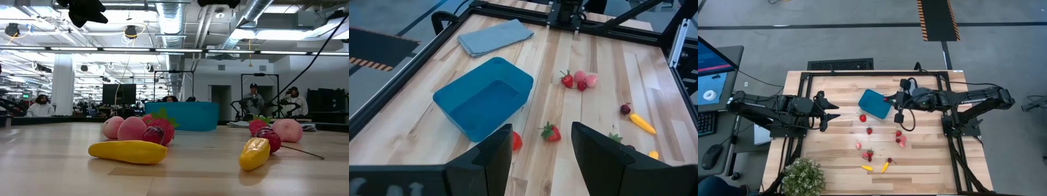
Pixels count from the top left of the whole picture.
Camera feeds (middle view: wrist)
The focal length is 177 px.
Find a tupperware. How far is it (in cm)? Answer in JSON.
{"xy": [484, 98], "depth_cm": 43.6}
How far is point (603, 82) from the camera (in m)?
0.500
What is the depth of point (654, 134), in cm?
40.1
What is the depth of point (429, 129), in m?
0.375
